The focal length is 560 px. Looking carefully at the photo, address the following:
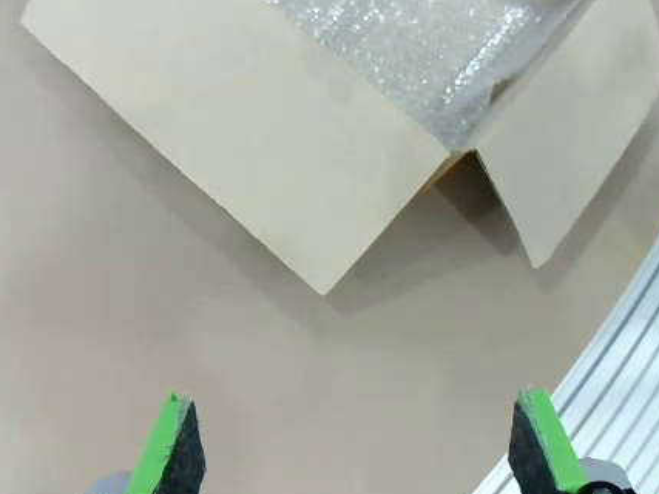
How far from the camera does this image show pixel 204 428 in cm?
38.1

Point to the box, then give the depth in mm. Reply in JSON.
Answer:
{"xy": [301, 107], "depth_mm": 338}

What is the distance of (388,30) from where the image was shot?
426 mm

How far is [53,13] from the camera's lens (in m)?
0.375

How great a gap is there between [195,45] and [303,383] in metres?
0.246

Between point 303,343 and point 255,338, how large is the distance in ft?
0.113

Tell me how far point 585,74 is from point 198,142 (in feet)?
0.899

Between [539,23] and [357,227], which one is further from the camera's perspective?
[539,23]

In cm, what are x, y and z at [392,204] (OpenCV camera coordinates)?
(3.9, -2.6, 34.0)

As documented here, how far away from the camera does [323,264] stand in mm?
368

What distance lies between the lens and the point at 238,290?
0.398 metres

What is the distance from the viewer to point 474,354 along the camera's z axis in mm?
406

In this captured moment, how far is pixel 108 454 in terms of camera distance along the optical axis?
371 millimetres

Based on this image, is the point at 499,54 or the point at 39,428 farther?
the point at 499,54

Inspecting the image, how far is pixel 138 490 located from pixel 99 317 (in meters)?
0.311

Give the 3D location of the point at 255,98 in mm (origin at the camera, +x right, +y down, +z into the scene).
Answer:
(-47, -95, 346)

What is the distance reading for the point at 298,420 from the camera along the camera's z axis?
15.27 inches

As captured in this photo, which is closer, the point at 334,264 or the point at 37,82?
the point at 334,264
